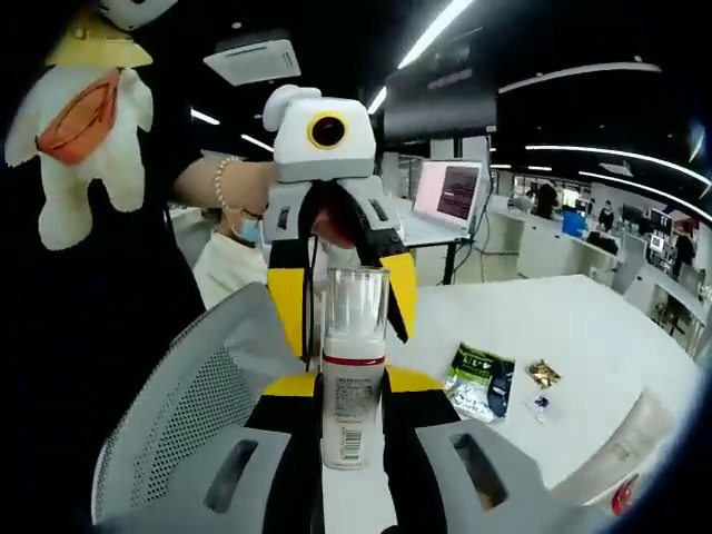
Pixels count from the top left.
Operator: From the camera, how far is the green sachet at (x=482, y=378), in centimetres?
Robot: about 30.5 cm
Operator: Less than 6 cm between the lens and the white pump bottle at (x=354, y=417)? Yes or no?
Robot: no
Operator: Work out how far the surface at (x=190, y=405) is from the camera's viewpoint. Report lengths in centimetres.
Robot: about 14.6 cm
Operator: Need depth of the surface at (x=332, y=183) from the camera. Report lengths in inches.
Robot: about 7.0 in
